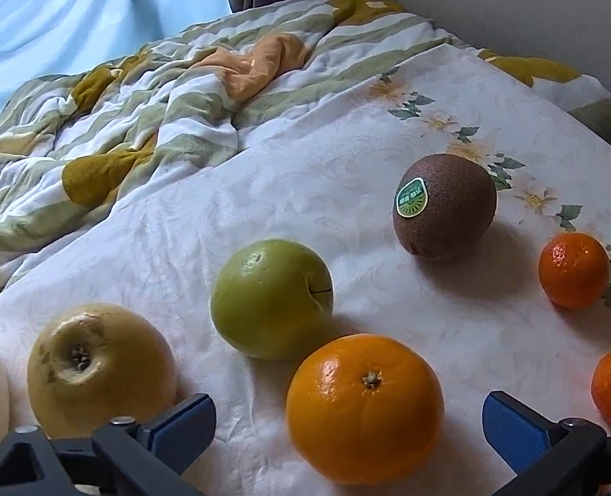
Input: please estimate depth for the kiwi
Output: I'd estimate 199 mm.
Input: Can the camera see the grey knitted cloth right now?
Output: No.
Input: At which pixel can you see the white floral-edged cloth, and how far away, in mm?
Output: (290, 167), 292 mm
Input: is there a large orange here
Output: Yes.
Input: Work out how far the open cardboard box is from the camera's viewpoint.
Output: No open cardboard box in view, so I can't say.
